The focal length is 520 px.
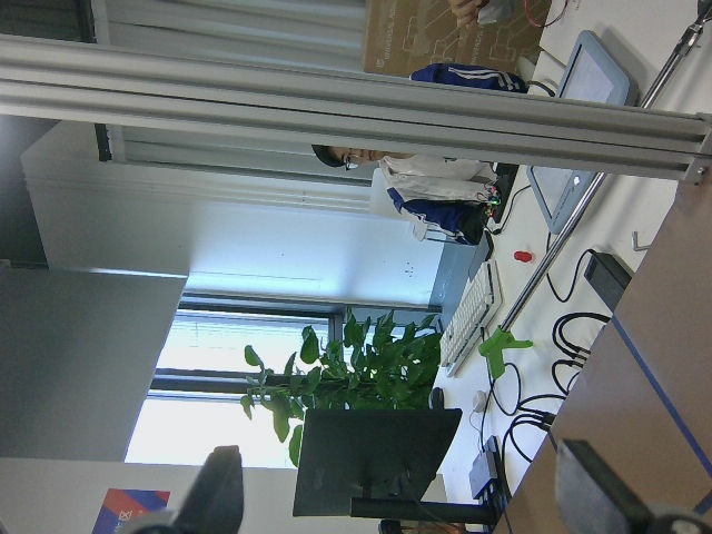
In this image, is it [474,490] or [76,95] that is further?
[474,490]

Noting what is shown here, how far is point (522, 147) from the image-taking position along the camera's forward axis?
0.491 metres

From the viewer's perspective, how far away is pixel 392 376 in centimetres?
309.4

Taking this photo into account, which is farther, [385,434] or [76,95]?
[385,434]

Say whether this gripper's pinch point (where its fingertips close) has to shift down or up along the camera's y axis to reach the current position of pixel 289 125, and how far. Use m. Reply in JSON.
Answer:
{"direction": "up", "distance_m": 0.186}

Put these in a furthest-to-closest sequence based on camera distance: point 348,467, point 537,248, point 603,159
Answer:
point 348,467, point 537,248, point 603,159

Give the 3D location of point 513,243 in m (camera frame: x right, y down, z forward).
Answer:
(0.354, -0.055, 1.181)

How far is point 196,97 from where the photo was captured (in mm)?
448

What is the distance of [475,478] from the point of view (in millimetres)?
1235

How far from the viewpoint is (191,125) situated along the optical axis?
1.510 feet

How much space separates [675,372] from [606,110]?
286 mm

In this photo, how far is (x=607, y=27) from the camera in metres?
0.857

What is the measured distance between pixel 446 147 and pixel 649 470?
1.405ft

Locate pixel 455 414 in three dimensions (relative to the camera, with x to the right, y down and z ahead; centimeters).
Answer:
(19.6, 29.7, 104.2)

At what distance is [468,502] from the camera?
132.2cm

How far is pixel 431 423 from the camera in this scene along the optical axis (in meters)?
1.054

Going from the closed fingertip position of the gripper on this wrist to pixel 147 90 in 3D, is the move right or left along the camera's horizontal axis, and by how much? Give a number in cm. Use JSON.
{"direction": "left", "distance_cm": 19.3}

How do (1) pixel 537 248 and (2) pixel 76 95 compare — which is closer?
(2) pixel 76 95

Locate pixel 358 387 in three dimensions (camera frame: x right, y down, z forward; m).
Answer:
(0.003, 0.726, 3.114)

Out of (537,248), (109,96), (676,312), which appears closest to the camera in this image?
(109,96)

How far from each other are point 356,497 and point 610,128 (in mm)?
951

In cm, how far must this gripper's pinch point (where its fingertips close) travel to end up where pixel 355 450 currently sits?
99.1

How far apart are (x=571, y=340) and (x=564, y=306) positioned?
7.0 centimetres

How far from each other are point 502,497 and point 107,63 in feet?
3.472

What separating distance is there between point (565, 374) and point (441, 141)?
0.538 m

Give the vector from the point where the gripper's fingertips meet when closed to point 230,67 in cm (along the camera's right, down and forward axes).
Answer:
(-12.0, -22.8, 28.1)

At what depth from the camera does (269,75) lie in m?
0.445
